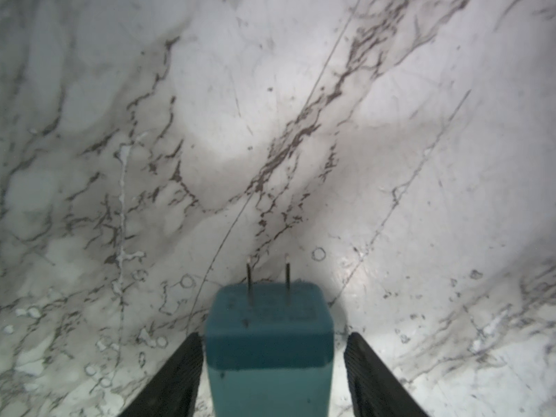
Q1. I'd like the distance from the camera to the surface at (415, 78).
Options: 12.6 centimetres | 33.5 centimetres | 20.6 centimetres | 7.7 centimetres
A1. 7.7 centimetres

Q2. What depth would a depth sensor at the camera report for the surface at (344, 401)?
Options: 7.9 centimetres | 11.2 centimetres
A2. 7.9 centimetres

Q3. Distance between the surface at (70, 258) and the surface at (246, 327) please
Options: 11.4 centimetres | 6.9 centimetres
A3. 6.9 centimetres

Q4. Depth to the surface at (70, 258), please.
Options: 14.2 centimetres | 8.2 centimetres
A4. 8.2 centimetres

